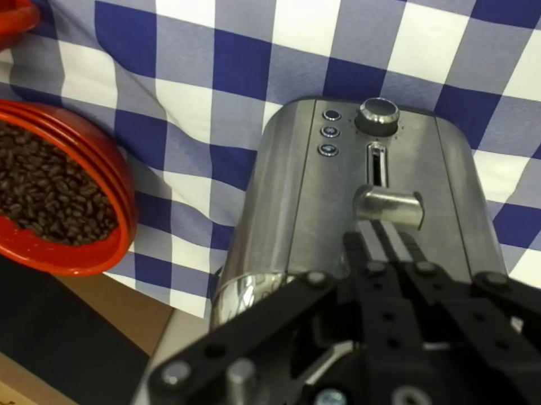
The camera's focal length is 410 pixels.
What's the camera depth reading for the checked tablecloth near [427, 42]? Answer in inches. No need to be exact. Leave out the unit.
10
What's the camera depth reading for the knob near [379, 114]? Answer in inches. No need to be exact. Leave out the unit.
10
What's the camera depth reading for the switch near [390, 207]? Answer in inches. No need to be exact. Leave out the unit.
7
